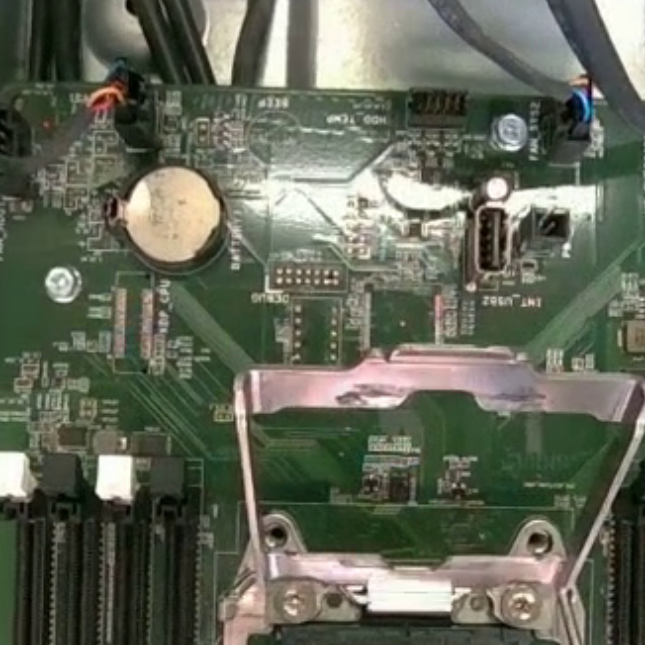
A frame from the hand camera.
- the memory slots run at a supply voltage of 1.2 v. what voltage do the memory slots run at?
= the memory slots run at 1.2 v.
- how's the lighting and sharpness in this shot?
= it's bright with some glare off the shiny surfaces, and the image is a bit soft.
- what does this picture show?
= it shows a green computer motherboard with a coin battery, memory slots, fan cables and a metal bracket over the processor socket.
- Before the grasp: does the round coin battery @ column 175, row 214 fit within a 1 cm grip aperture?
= No.
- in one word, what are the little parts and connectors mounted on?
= motherboard
